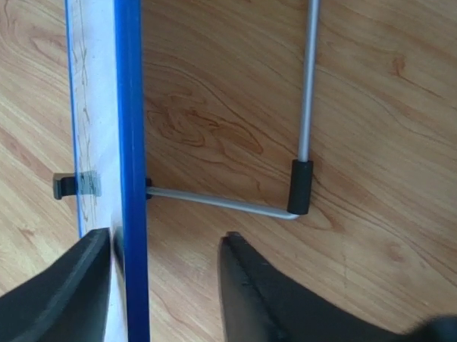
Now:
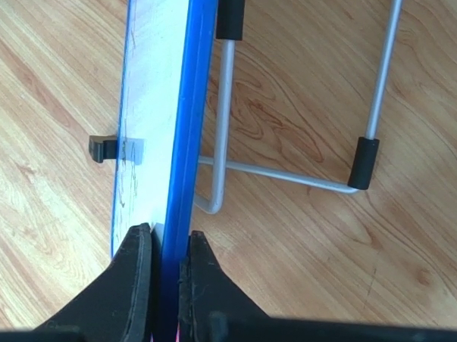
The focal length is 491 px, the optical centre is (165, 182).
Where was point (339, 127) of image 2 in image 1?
[268, 111]
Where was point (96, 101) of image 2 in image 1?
[65, 150]
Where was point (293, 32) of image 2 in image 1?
[205, 32]
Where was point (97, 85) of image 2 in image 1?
[64, 135]
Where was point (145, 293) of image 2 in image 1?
on the gripper
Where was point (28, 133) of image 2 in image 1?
[22, 196]
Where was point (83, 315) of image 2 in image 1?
on the gripper
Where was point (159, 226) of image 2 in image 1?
moved
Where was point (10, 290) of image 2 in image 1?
out of view
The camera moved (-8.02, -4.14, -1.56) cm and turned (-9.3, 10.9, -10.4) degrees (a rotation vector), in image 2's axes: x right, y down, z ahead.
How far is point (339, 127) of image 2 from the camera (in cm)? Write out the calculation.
In image 1: (268, 111)
Lens distortion: small
Corrected for the turn = (268, 111) rotated by (9.3, -10.9, 10.4) degrees = (194, 42)
Parallax in x = 194 - 339 = -145 px
Pixels from centre = 194 - 165 = 29 px
Depth = (focal length · move right - pixels from centre · move ahead) / parallax = (491 · (-8.02) - 29 · (-1.56)) / (-145) = (-3937.82 - (-45.24)) / (-145) = -3892.58 / (-145) = 26.8 cm
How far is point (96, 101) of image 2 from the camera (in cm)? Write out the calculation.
In image 1: (65, 150)
Lens distortion: small
Corrected for the turn = (65, 150) rotated by (9.3, -10.9, 10.4) degrees = (-26, 36)
Parallax in x = -26 - 96 = -122 px
Pixels from centre = -26 - 165 = -191 px
Depth = (focal length · move right - pixels from centre · move ahead) / parallax = (491 · (-8.02) - (-191) · (-1.56)) / (-122) = (-3937.82 - 297.96) / (-122) = -4235.78 / (-122) = 34.7 cm
